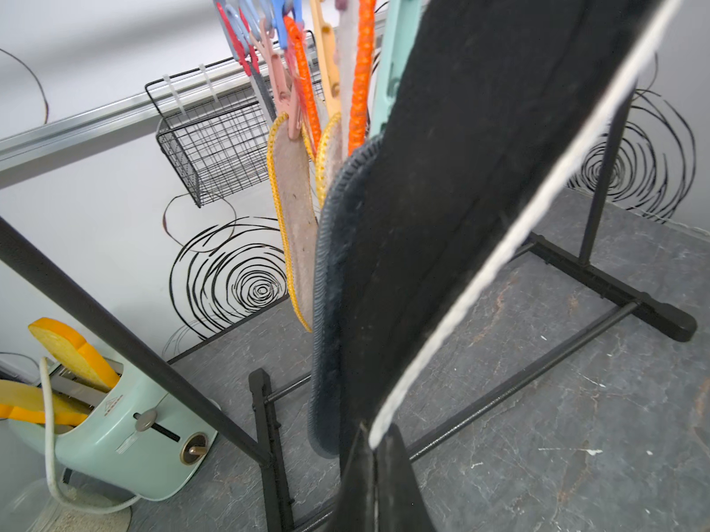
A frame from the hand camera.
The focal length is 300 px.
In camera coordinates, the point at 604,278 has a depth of 17.7 inches.
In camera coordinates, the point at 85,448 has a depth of 14.0 inches.
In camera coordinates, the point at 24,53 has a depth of 16.0 inches.
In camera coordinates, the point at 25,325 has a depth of 22.0 inches.
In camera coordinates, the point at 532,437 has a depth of 14.1 inches.
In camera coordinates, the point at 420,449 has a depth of 14.9 inches.
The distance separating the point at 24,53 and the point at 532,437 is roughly 30.9 inches.
